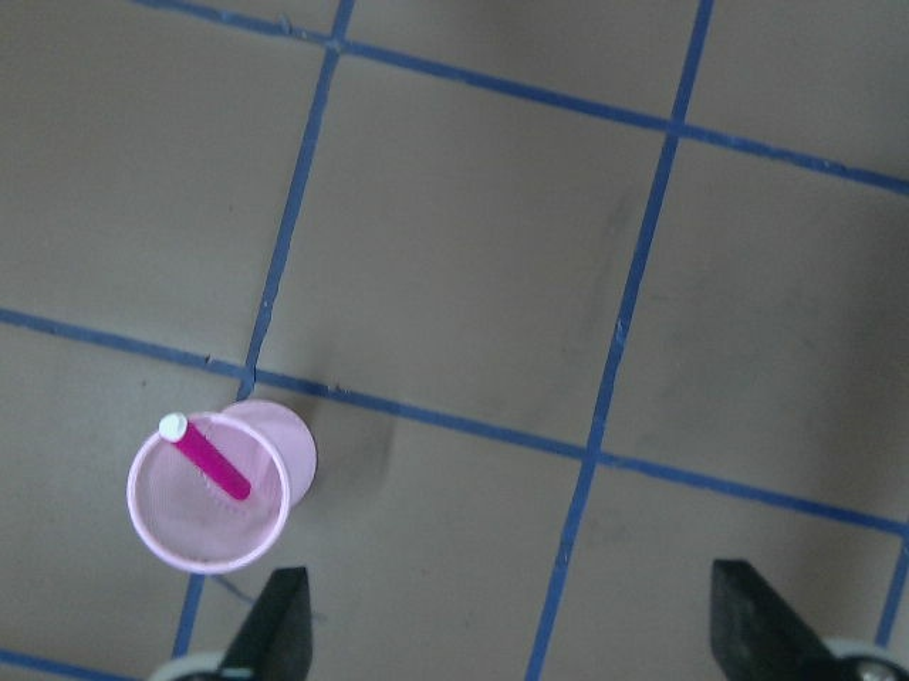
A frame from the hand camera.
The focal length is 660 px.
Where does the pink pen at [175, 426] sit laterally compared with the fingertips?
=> Around 15.9 cm to the left.
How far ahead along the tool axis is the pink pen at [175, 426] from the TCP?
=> Close to 18.4 cm.
